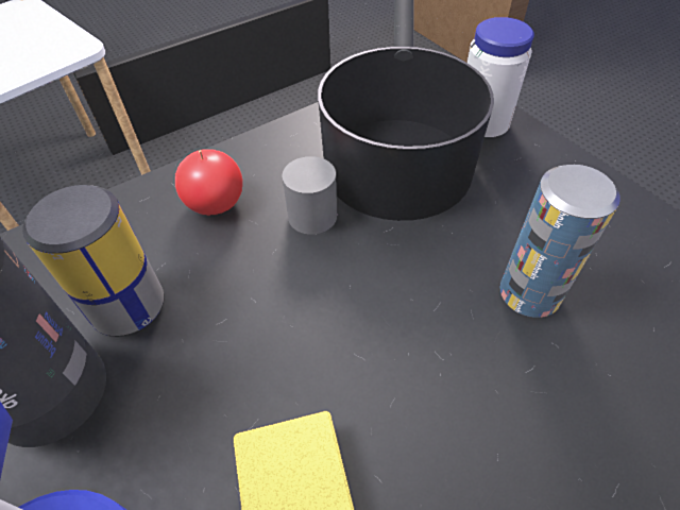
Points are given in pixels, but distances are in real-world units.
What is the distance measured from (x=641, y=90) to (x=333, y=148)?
1.824 m

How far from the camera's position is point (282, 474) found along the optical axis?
33.1 cm

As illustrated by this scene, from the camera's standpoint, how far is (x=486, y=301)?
17.76 inches

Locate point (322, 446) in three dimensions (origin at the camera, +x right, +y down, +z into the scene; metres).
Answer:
(-0.012, 0.130, 0.341)

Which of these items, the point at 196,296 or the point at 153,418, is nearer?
the point at 153,418

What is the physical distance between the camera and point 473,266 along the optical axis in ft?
1.562

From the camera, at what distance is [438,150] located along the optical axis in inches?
17.46

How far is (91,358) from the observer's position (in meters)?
0.390

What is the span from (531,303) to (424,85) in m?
0.283

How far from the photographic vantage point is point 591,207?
33.7 cm

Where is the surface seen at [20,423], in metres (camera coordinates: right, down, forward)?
(-0.219, 0.116, 0.346)

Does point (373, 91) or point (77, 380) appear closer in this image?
point (77, 380)

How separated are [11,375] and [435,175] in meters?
0.363

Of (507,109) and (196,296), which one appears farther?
(507,109)

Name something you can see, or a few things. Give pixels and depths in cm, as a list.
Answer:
- jar (502, 65): 51.5 cm
- cylinder (310, 194): 46.2 cm
- can (557, 238): 35.9 cm
- pot (403, 115): 60.5 cm

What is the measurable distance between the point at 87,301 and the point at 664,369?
0.460 m

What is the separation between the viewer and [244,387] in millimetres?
404

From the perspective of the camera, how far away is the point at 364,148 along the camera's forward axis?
1.482 ft
